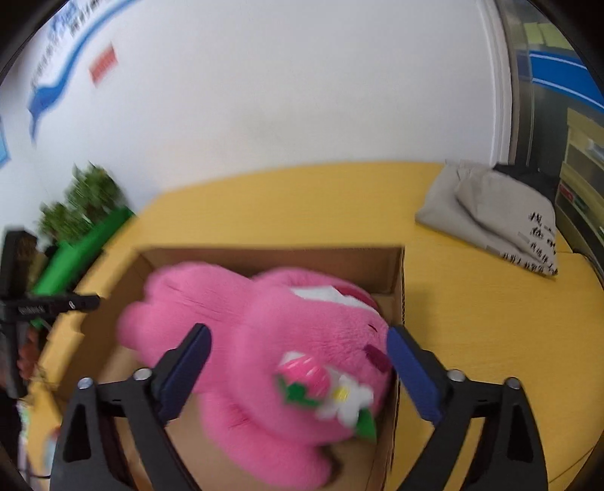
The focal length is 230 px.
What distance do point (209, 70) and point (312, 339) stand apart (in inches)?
31.43

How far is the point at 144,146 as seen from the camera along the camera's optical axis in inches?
28.89

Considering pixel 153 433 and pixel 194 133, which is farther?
pixel 194 133

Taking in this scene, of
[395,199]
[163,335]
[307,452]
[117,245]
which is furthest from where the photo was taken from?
[117,245]

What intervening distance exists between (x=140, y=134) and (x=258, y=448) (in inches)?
42.12

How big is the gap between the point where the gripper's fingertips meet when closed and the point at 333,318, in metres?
0.045

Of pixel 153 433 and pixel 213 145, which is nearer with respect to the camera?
pixel 153 433

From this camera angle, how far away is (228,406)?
0.560ft

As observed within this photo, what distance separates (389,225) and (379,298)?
17.2cm

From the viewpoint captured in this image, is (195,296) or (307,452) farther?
(195,296)

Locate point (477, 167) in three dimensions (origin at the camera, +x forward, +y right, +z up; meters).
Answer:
(0.436, 0.453, 0.238)

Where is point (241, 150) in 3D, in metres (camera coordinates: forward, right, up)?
(0.709, -0.199, 0.371)

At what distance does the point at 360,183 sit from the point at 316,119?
250mm

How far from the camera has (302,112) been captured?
58.6 centimetres

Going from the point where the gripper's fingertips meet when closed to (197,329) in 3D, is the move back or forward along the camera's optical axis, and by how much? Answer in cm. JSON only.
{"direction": "back", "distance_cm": 3.2}

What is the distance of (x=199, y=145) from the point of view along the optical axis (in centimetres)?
71.4

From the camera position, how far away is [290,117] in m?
0.603

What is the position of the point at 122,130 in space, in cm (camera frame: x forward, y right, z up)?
(67.6, -77.7, 57.1)

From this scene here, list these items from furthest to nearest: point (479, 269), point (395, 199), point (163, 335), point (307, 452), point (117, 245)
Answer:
point (117, 245), point (395, 199), point (479, 269), point (163, 335), point (307, 452)

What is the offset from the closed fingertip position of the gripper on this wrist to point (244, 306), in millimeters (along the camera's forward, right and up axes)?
(77, -52, -5)

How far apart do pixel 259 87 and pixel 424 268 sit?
2.131ft

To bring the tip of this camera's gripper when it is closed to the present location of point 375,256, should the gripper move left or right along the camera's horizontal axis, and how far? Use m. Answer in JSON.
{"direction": "right", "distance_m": 0.083}

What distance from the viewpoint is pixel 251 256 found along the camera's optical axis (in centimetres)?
29.6

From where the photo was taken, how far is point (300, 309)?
0.577ft

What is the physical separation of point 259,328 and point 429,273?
257 millimetres

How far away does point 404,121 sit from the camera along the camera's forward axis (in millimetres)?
533

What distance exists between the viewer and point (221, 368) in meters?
0.178
